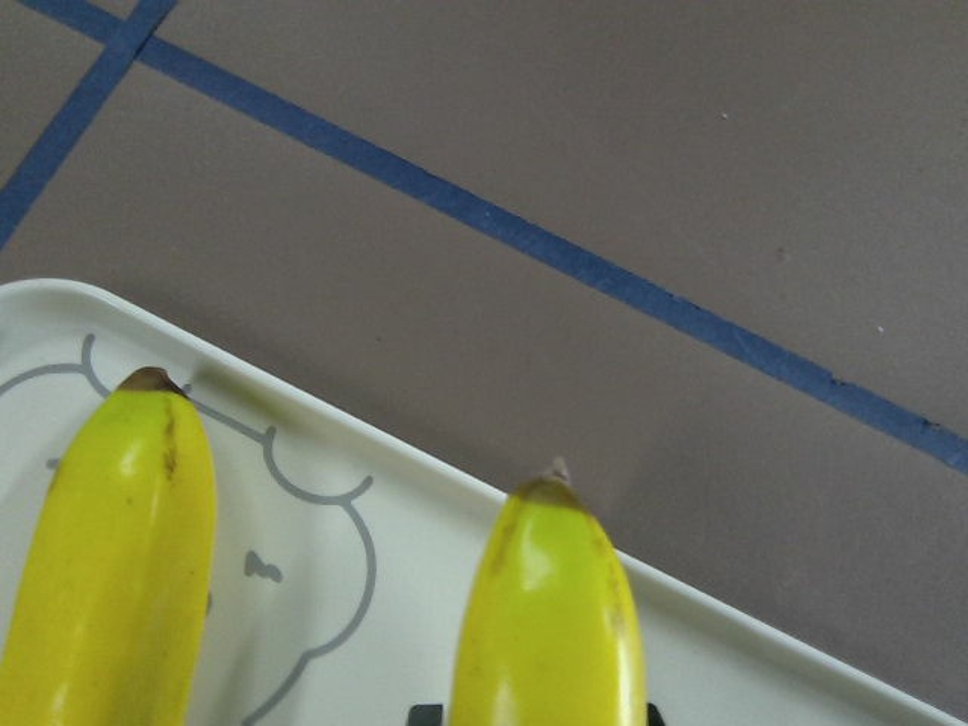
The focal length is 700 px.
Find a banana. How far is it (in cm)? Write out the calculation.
Location: (112, 596)
Edge pixels: (33, 536), (209, 573)
Size in pixels = √((209 − 33)² + (573 − 536)²) = 180 px
True size ≈ 3.8 cm
Distance from the camera = focal length × true size / size in pixels = 700 × 3.8 / 180 = 14.8 cm
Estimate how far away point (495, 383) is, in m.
0.20
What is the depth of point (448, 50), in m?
0.22
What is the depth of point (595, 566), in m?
0.14
